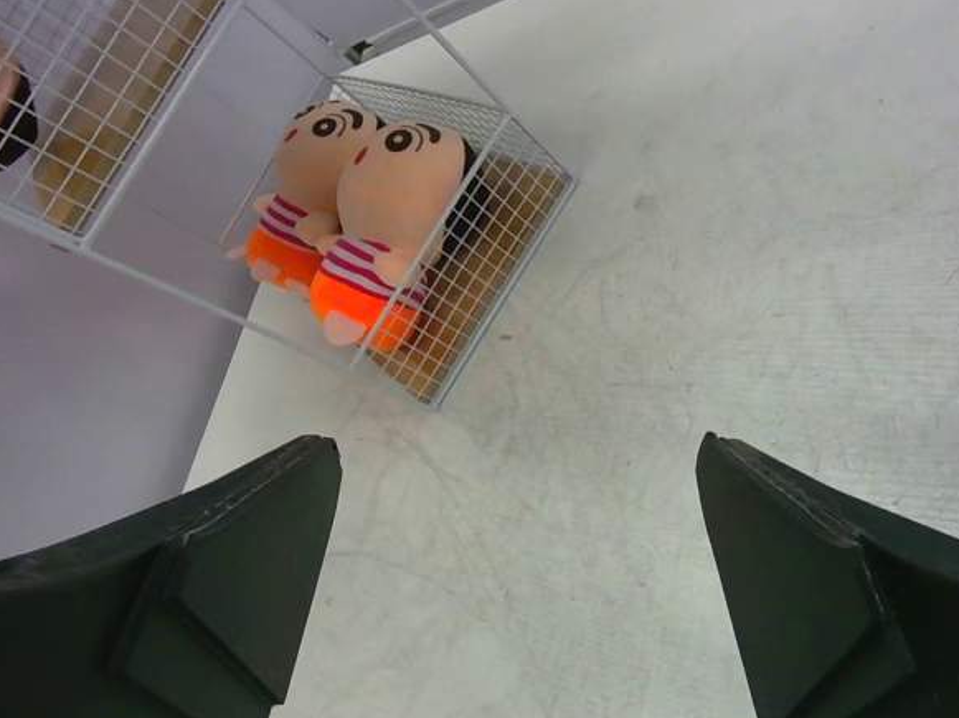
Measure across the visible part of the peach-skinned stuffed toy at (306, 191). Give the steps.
True span ≈ 16.6 cm
Edge pixels: (267, 281), (346, 102)
Span in the image = sqrt((346 - 267)^2 + (281 - 102)^2) = 196 px
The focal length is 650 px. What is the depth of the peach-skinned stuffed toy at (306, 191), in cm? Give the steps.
Distance = focal length * true span / span in the image = 650 * 16.6 / 196 = 55.1 cm
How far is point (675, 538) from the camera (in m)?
0.330
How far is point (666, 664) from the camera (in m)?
0.310
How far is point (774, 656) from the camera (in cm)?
10.6
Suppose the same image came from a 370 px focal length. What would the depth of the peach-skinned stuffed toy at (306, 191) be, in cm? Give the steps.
Distance = focal length * true span / span in the image = 370 * 16.6 / 196 = 31.3 cm
